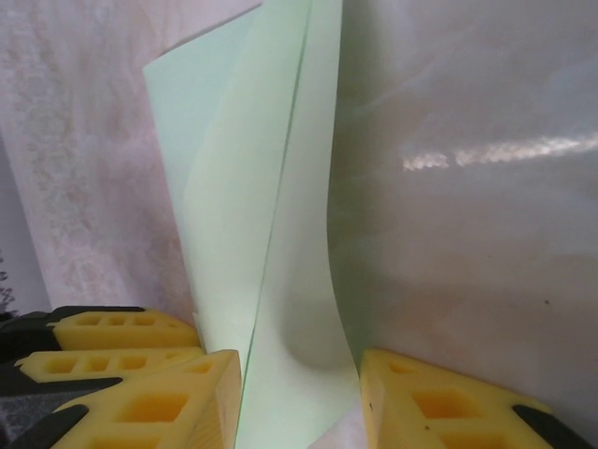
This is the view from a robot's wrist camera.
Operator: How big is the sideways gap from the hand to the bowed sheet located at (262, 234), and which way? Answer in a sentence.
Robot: Compared with the fingertips, the bowed sheet located at (262, 234) sits off to the side by 12 mm to the left.
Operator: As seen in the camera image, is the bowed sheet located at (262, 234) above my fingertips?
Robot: Yes.
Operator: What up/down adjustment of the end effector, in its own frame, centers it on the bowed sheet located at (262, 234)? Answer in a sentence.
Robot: The TCP, moving up or down in the end effector's frame to center on the bowed sheet located at (262, 234), needs to go 22 mm up.
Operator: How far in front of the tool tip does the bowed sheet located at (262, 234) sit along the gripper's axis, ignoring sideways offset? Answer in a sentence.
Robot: In the gripper's forward direction, the gap from the tips to the bowed sheet located at (262, 234) measures 32 mm.
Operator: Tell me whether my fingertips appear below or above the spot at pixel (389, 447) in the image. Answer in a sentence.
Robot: The fingertips appear above the spot at pixel (389, 447) in the image.
